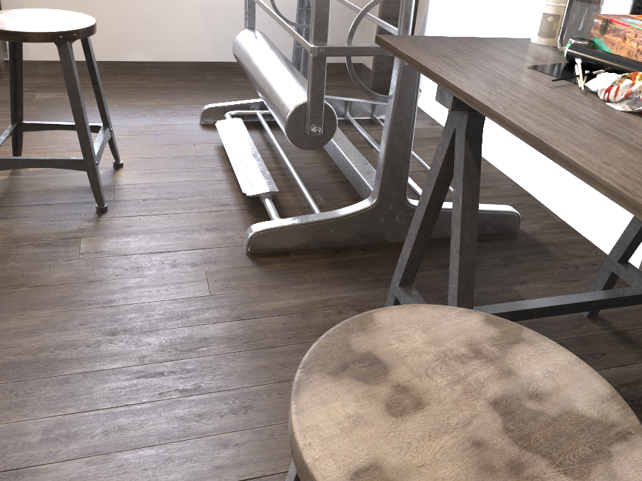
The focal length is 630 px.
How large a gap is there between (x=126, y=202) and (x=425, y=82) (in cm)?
161

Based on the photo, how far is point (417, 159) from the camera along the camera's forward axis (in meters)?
2.40

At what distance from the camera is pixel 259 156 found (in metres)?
2.13

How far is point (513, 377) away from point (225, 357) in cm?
87

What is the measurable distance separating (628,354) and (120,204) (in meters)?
1.46

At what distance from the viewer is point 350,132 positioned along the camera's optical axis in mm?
2628

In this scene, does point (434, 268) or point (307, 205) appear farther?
point (307, 205)

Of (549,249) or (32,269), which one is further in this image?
(549,249)

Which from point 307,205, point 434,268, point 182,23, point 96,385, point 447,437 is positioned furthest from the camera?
point 182,23

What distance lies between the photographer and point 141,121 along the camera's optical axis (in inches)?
100

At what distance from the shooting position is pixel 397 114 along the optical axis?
1.64 meters

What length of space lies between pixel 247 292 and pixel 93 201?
0.67 meters

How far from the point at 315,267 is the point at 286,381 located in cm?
44

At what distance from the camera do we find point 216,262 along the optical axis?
168 centimetres

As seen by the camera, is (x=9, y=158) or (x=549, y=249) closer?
(x=9, y=158)

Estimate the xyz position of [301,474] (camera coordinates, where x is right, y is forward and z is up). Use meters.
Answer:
(-0.02, 0.51, -0.19)

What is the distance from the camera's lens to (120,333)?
4.63 feet

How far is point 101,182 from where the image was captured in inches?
73.3

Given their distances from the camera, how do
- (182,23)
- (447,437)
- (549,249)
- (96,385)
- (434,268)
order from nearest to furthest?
(447,437)
(96,385)
(434,268)
(549,249)
(182,23)

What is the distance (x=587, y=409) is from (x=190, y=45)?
10.4 ft

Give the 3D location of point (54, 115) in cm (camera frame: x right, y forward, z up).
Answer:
(-107, 253, 50)

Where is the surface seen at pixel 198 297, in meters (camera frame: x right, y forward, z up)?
(-0.30, 1.55, -0.14)

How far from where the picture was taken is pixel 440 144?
1083 mm
